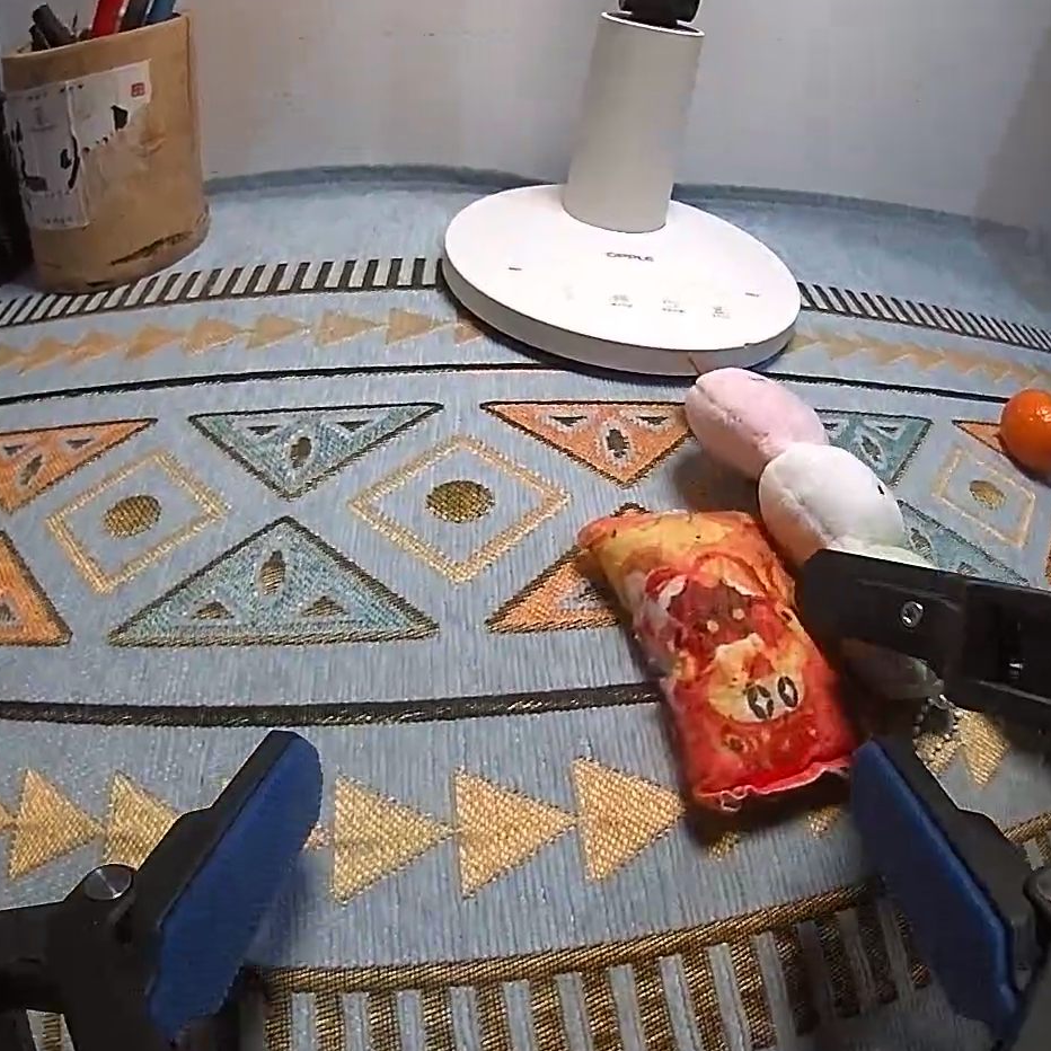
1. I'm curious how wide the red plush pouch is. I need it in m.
Just about 0.035 metres.
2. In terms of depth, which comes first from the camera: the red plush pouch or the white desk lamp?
The red plush pouch is the nearer one.
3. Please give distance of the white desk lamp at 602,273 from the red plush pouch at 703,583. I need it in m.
Just about 0.162 metres.
